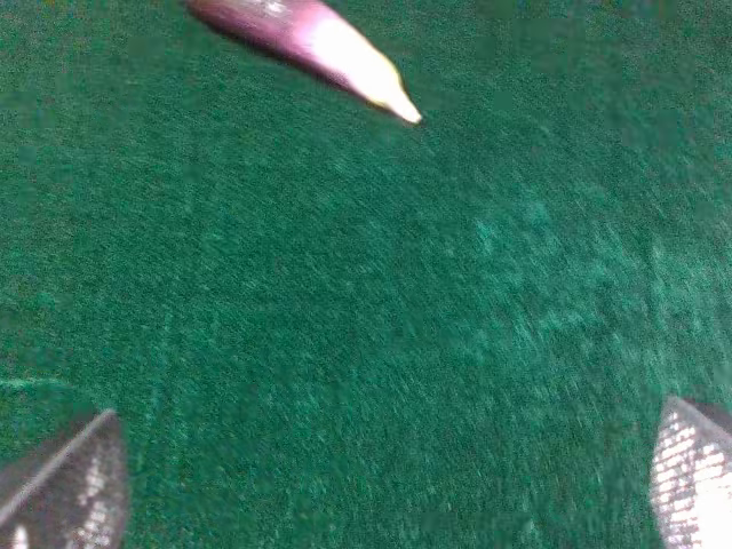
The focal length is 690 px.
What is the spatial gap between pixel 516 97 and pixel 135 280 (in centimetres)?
26.0

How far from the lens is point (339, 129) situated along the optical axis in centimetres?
43.3

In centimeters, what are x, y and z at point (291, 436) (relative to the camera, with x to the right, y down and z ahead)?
(-4.3, 8.9, 38.6)

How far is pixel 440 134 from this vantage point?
1.436 feet

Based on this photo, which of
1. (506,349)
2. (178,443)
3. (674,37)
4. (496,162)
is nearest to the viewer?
(178,443)

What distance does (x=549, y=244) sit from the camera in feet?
1.397

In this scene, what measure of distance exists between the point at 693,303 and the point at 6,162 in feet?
1.364

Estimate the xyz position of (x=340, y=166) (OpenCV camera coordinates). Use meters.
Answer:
(-0.017, -0.067, 0.427)

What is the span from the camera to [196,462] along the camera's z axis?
1.243ft

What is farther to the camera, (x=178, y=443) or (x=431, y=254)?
(x=431, y=254)

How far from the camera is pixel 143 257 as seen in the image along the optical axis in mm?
404

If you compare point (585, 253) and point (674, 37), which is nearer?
point (585, 253)

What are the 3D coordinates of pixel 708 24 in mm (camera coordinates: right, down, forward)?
(228, -168, 472)

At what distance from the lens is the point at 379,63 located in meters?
0.419

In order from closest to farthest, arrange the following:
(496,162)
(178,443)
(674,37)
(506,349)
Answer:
1. (178,443)
2. (506,349)
3. (496,162)
4. (674,37)

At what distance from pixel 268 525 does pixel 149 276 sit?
6.06 inches

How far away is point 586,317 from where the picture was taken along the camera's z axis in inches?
16.39

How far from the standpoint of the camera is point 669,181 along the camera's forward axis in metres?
0.442

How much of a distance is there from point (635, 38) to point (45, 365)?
416mm

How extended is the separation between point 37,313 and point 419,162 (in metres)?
0.238

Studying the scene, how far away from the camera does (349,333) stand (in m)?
0.403

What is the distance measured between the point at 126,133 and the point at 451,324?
22.5 centimetres

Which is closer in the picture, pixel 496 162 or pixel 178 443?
pixel 178 443
